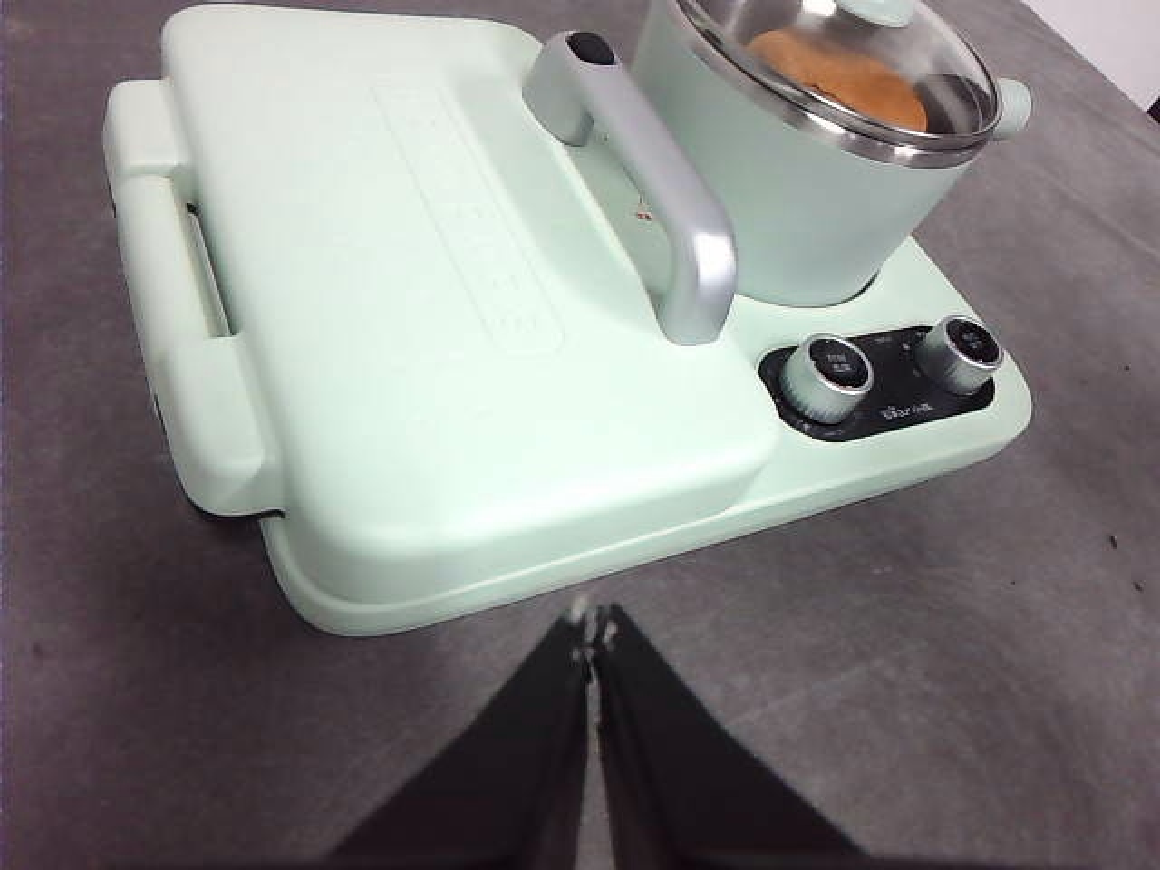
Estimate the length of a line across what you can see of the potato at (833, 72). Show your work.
Real span: about 8.1 cm
Edge pixels: (753, 40), (925, 109)
Span in pixels = sqrt((925 - 753)^2 + (109 - 40)^2) = 185 px
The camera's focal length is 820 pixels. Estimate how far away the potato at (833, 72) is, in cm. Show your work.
Depth = focal length * real span / span in pixels = 820 * 8.1 / 185 = 35.9 cm
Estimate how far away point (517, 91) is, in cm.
35.7
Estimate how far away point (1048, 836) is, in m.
0.326
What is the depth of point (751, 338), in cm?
35.8
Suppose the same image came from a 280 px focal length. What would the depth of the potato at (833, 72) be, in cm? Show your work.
Depth = focal length * real span / span in pixels = 280 * 8.1 / 185 = 12.3 cm
